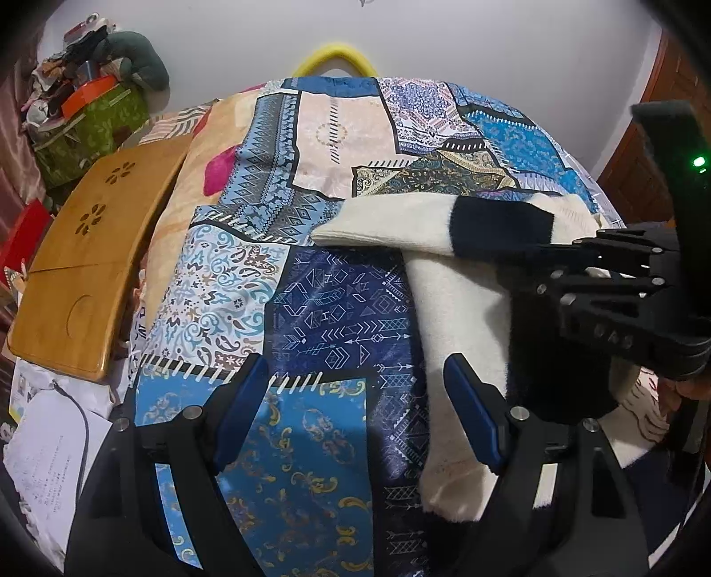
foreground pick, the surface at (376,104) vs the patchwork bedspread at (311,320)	the patchwork bedspread at (311,320)
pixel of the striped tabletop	not in this picture
